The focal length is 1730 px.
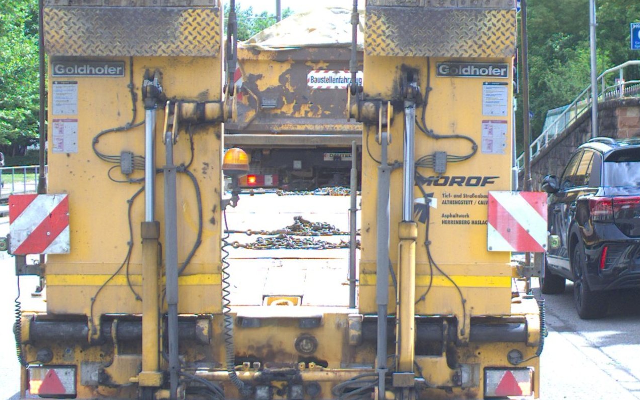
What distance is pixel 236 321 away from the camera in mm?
8351

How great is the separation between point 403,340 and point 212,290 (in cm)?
95

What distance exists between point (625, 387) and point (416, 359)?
321 centimetres

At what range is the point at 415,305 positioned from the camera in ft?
26.8

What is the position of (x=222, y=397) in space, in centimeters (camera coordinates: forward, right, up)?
(812, -46, -92)

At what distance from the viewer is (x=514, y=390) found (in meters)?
8.49

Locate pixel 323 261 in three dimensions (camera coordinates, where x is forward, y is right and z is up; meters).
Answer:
(10.01, 0.02, -0.35)

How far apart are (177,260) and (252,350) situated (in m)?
0.63

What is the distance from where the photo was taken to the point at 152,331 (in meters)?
8.17

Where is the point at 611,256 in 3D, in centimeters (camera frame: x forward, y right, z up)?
(1431, 242, -47)

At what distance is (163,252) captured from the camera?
8153mm

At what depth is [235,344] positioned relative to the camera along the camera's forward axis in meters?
8.24

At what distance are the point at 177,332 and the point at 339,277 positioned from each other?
1173 mm

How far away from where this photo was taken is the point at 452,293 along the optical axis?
8.21 metres

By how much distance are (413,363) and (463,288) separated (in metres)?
0.43

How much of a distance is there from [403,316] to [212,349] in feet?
3.02

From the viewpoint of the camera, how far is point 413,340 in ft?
26.6

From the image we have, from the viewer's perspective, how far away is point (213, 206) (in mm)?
8243
